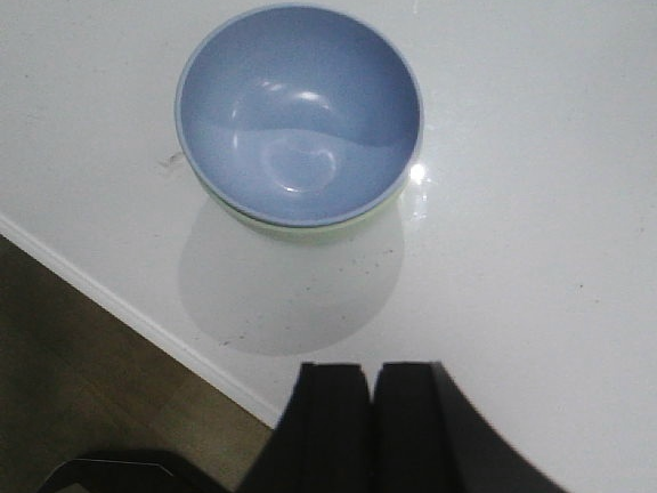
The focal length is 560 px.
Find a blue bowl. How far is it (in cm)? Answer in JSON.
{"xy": [298, 104], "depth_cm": 36.9}
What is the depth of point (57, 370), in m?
1.059
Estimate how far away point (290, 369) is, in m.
0.326
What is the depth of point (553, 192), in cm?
38.0
